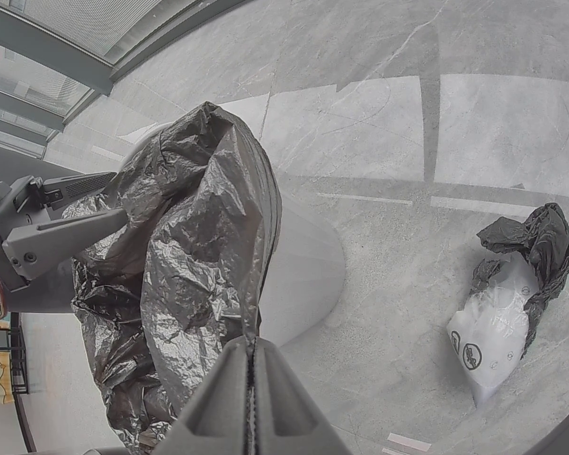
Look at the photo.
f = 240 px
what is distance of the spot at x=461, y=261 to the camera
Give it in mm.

263 millimeters

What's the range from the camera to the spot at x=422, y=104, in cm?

30.7 centimeters

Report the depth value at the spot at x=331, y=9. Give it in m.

0.407 meters

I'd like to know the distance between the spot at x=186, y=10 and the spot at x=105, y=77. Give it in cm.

71.6 centimeters

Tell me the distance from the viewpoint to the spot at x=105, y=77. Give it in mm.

981 millimeters

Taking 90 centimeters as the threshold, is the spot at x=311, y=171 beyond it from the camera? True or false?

false

